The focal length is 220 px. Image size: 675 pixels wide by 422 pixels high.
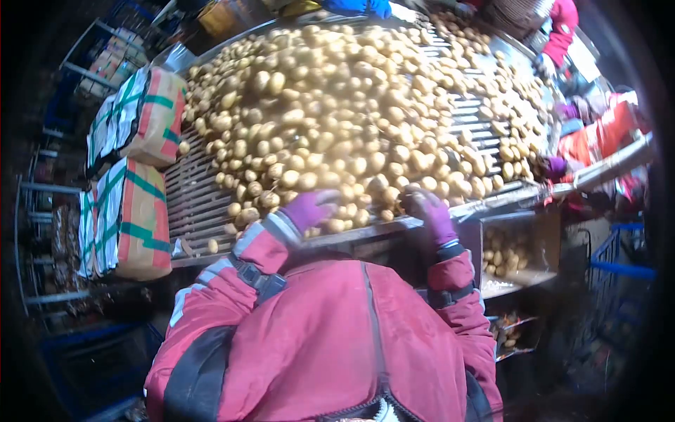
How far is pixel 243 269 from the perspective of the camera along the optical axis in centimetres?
34.9

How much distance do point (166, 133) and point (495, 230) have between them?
1.31 meters

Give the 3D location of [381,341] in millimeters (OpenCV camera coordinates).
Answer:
(48, 125, 182)

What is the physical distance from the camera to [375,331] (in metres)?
0.20

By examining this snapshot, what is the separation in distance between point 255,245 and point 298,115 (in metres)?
0.34

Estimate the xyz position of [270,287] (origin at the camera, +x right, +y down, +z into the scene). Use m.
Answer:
(-0.109, 0.130, 0.358)

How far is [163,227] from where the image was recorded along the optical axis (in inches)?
24.31

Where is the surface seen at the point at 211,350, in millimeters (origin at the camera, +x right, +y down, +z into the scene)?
(-124, 140, 164)

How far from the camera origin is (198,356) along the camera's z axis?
0.14m

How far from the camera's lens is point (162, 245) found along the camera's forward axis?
1.965 ft

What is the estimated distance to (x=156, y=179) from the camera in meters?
0.61

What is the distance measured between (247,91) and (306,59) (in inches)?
9.80

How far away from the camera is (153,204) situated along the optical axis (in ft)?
1.89

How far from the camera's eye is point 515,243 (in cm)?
61.8

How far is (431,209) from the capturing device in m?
0.39

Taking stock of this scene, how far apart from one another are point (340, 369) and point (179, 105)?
0.98 meters
